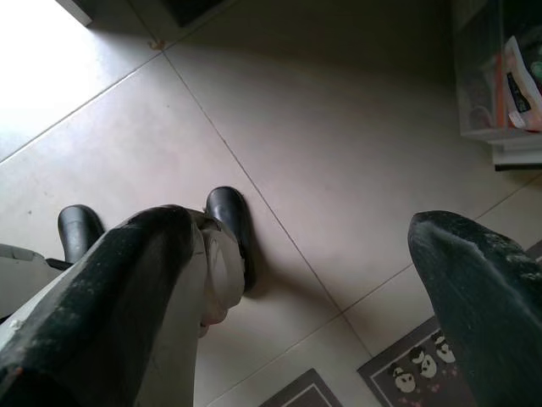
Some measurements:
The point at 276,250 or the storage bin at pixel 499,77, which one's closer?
storage bin at pixel 499,77
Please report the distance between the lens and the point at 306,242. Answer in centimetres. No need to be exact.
64
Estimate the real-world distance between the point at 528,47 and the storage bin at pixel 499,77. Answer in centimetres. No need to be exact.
5
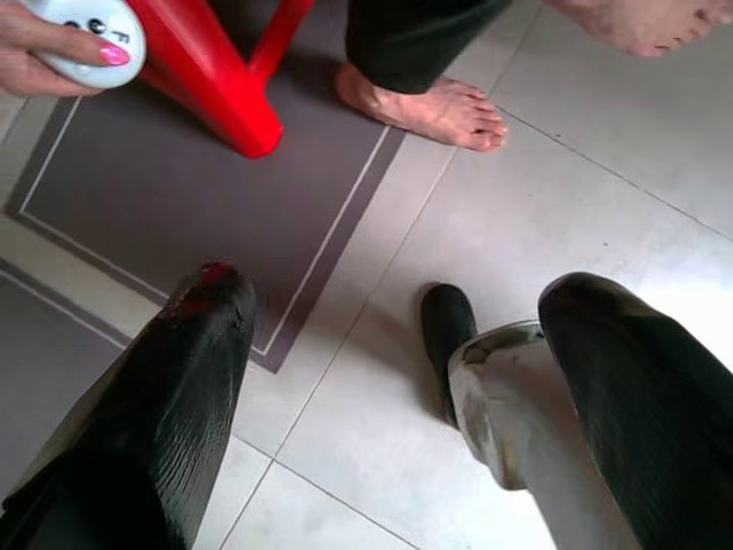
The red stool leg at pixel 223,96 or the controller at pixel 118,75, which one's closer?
controller
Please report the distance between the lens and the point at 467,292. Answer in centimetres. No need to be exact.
64
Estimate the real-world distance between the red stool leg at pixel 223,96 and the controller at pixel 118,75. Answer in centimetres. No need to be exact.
17
